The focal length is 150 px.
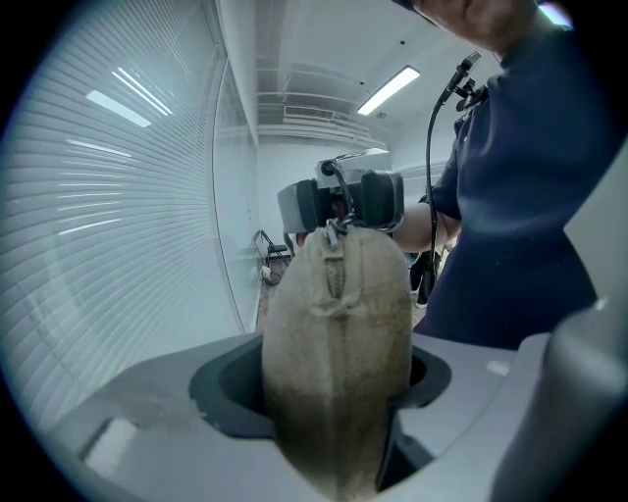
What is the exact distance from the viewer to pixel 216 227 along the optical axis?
811 millimetres

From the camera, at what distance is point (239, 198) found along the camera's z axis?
1.401 meters

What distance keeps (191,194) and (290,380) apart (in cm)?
80.9

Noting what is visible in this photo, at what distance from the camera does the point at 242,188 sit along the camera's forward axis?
152.4 cm

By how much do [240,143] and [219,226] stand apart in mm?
1192

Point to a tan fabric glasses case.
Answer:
(339, 343)

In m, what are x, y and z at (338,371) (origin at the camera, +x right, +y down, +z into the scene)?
(0.009, 0.057, 0.060)

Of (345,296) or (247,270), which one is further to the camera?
(247,270)

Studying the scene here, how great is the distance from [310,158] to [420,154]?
7.661 ft

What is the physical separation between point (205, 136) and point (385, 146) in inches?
147.83

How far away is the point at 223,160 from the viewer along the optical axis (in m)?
0.887

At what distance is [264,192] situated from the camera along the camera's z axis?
2.940 metres

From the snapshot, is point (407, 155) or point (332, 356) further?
point (407, 155)

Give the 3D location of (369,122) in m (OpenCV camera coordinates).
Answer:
(1.117, -2.899, 2.549)

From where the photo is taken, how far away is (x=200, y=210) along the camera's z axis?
622 millimetres

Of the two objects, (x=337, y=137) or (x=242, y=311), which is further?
(x=337, y=137)

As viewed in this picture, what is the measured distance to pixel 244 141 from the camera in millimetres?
1508

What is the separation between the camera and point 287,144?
278.0 centimetres
